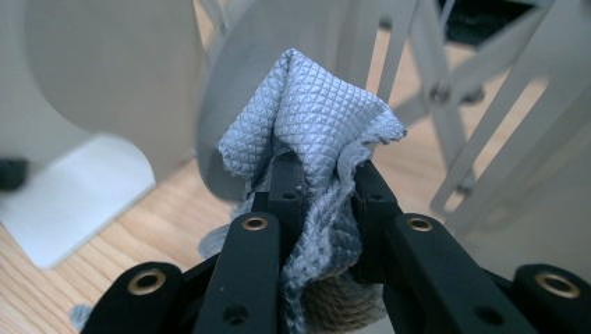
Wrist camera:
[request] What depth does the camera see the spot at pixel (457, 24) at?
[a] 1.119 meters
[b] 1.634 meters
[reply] [b] 1.634 meters
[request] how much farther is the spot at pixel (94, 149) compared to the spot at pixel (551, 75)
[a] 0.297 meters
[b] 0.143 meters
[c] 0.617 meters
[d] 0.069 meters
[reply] [b] 0.143 meters
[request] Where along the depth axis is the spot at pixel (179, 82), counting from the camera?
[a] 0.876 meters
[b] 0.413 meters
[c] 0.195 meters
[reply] [c] 0.195 meters
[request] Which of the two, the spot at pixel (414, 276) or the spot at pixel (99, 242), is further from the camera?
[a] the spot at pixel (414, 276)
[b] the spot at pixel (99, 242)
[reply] [b] the spot at pixel (99, 242)
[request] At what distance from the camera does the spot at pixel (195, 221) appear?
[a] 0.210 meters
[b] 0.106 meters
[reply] [a] 0.210 meters
